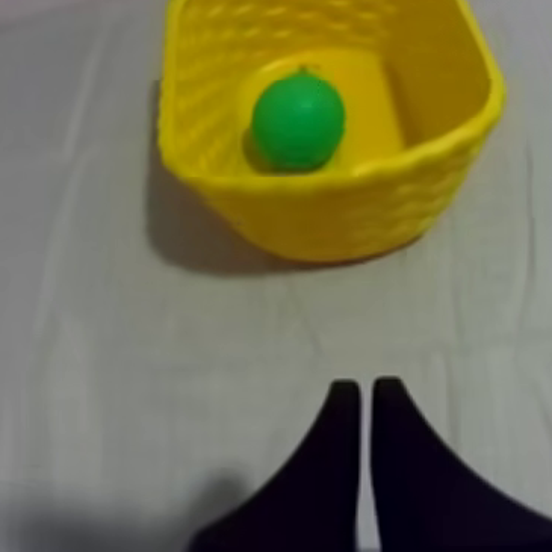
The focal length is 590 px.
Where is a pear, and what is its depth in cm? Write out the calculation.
Location: (300, 121)
Edge pixels: (251, 120), (344, 120)
Size in the image = 344 - 251 = 93 px
True size ≈ 6.3 cm
Depth = focal length × true size / size in the image = 590 × 6.3 / 93 = 40.0 cm
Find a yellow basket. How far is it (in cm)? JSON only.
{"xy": [350, 210], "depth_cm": 30.9}
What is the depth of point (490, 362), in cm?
35.0
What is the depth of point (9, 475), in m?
0.318
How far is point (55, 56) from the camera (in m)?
0.503
